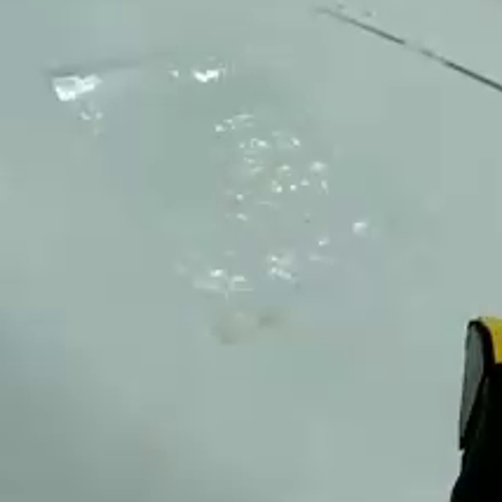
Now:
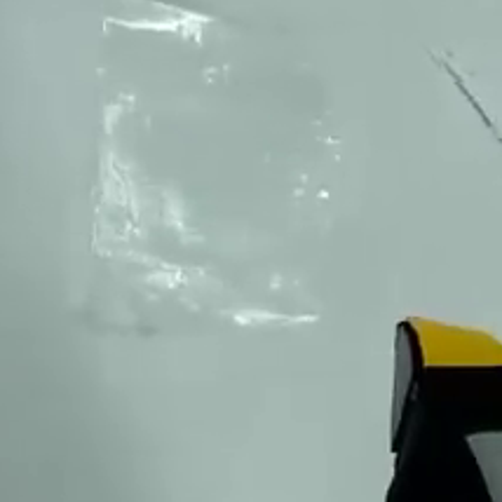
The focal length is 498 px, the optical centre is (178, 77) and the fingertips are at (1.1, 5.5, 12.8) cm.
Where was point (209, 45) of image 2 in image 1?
[153, 87]
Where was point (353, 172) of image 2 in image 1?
[326, 132]
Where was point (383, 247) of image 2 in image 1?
[387, 174]
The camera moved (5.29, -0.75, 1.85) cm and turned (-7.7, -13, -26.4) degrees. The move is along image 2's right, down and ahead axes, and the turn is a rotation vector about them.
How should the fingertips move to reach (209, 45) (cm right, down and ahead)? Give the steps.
In image 1: (153, 87)
Lens distortion: small
Corrected for the turn = (153, 87) rotated by (7.7, 13, 26.4) degrees = (277, 35)
Shift in x = 277 - 209 = 68 px
Pixels from centre = 277 - 178 = 99 px
Depth = (focal length * move right - pixels from centre * move ahead) / shift = (498 * 5.29 - 99 * 1.85) / 68 = (2634.42 - 183.15) / 68 = 2451.27 / 68 = 36.0 cm
Right of the camera = (x - centre x) * depth / focal length = (209 - 178) * 36.0 / 498 = 2.2 cm
Down from the camera = (y - centre y) * depth / focal length = (45 - 77) * 36.0 / 498 = -2.3 cm
From the fingertips = (right, down, depth) - fingertips = (2.2, -2.3, 36.0) - (1.1, 5.5, 12.8) = (1.1, -7.8, 23.2) cm
Would closing now pinch that exact spot? no
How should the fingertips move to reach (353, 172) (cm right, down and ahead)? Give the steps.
In image 1: (326, 132)
Lens distortion: large, but it mostly cancels out here
Corrected for the turn = (326, 132) rotated by (7.7, 13, 26.4) degrees = (423, 160)
Shift in x = 423 - 353 = 70 px
Pixels from centre = 423 - 178 = 245 px
Depth = (focal length * move right - pixels from centre * move ahead) / shift = (498 * 5.29 - 245 * 1.85) / 70 = (2634.42 - 453.25) / 70 = 2181.17 / 70 = 31.2 cm
Right of the camera: about 11.5 cm
Down from the camera: about 6.3 cm
From the fingertips = (right, down, depth) - fingertips = (11.5, 6.3, 31.2) - (1.1, 5.5, 12.8) = (10.4, 0.8, 18.4) cm
Would closing now pinch that exact spot? no
